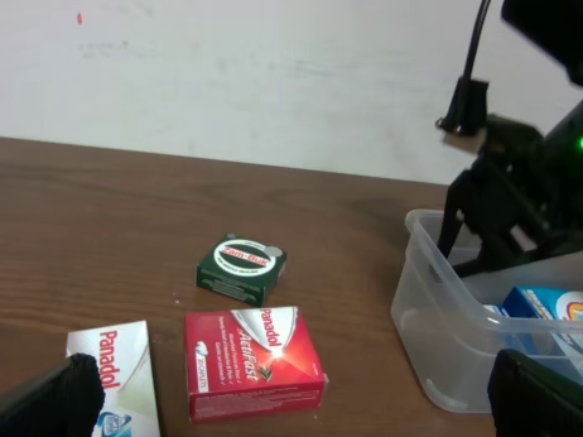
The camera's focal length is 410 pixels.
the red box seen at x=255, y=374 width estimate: 8.5 cm
